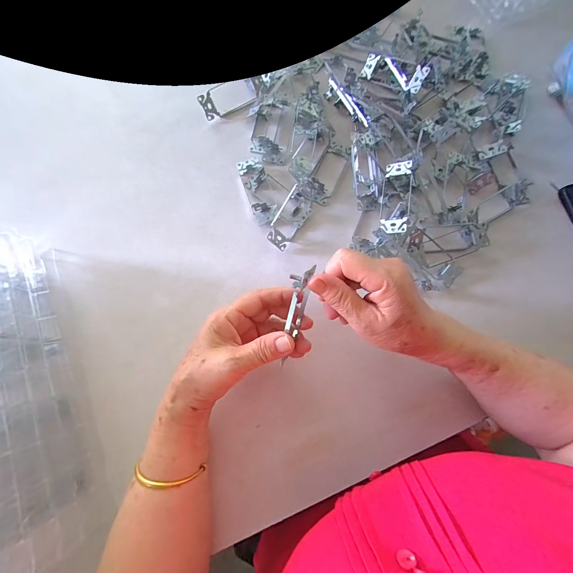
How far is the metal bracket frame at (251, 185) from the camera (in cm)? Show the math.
Edges: (246, 159), (269, 224)
Physical size ≈ 9.7 cm
Size in the image = √((269 − 246)² + (224 − 159)²) = 69 px
Focal length ≈ 280 px
Distance from the camera = focal length × physical size ÷ size in the image = 280 × 9.7 ÷ 69 = 39.4 cm
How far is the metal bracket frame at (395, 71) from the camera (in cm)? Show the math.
Edges: (365, 62), (424, 80)
Physical size ≈ 9.6 cm
Size in the image = √((424 − 365)² + (80 − 62)²) = 62 px
Distance from the camera = focal length × physical size ÷ size in the image = 280 × 9.6 ÷ 62 = 43.4 cm
